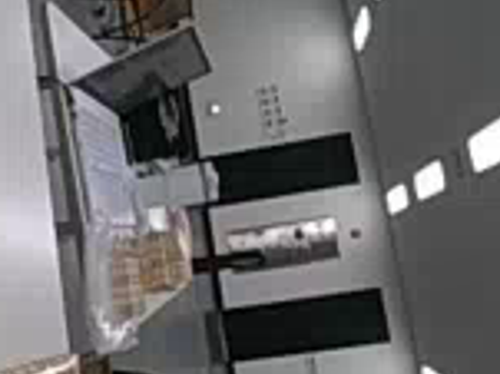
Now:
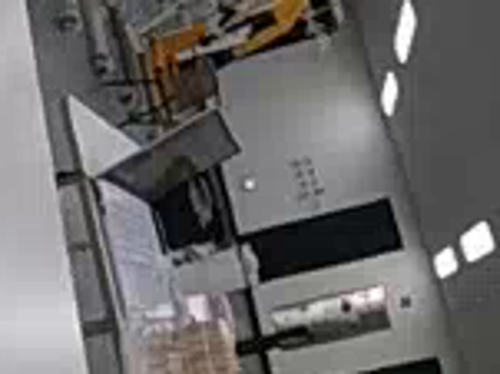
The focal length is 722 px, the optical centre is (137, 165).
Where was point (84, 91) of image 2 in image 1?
[59, 0]
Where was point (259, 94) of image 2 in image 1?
[233, 19]
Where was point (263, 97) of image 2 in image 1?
[236, 22]
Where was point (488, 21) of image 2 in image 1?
out of view
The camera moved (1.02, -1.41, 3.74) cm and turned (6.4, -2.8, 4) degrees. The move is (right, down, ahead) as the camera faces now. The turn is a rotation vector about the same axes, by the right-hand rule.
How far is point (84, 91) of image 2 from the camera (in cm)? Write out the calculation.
Same point in image 1: (59, 0)
Lens distortion: small
With the camera's turn undone = (59, 0) rotated by (-6.4, 2.8, -4) degrees = (87, 88)
Parallax in x = 87 - 84 = 3 px, too small to triangulate
Estimated depth ≈ 432.1 cm
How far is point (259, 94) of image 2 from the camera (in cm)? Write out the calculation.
Same point in image 1: (233, 19)
Lens distortion: small
With the camera's turn undone = (233, 19) rotated by (-6.4, 2.8, -4) degrees = (260, 93)
Parallax in x = 260 - 259 = 1 px, too small to triangulate
Estimated depth ≈ 948.8 cm
